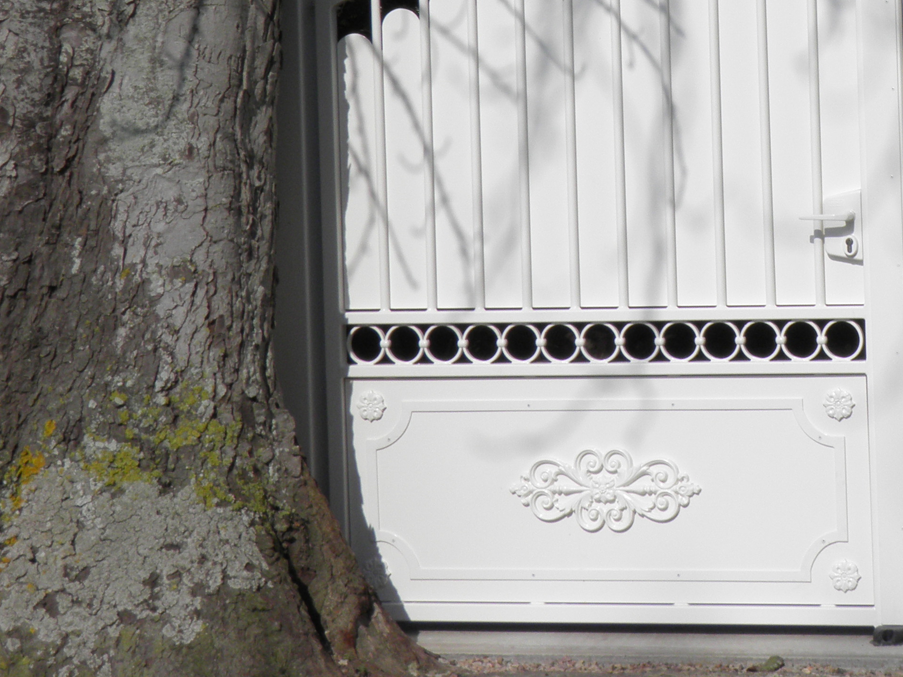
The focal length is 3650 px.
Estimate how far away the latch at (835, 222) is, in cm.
893.4
